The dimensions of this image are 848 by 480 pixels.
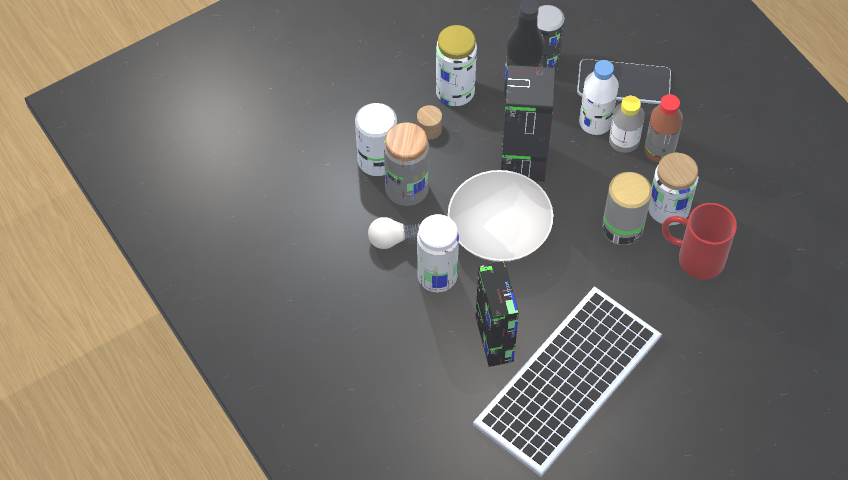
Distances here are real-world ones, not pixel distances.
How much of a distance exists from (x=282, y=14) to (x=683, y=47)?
0.691 meters

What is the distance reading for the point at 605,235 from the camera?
8.779ft

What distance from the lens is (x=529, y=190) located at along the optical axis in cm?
269.0

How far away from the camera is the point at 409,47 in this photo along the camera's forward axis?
9.409 ft

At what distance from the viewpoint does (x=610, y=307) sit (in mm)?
2599

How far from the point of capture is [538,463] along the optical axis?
247.1 cm

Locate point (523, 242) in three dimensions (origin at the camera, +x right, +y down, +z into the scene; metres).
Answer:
(0.158, 0.004, 2.670)

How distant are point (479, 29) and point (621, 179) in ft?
1.479

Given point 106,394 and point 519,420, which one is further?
point 106,394

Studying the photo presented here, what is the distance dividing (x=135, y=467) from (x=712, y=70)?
52.43 inches

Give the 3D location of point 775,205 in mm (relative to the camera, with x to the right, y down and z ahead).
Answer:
(567, -56, 2711)

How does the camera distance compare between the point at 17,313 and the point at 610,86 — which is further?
the point at 17,313

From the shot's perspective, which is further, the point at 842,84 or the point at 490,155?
the point at 842,84

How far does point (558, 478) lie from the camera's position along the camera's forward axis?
8.124 ft

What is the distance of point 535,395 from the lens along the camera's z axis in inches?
99.52

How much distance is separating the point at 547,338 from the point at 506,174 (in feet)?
0.925

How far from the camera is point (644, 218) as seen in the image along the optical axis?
2.623 meters

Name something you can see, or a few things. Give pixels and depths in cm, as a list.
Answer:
- can [626,208]: 257.3 cm
- bulb [390,232]: 263.3 cm
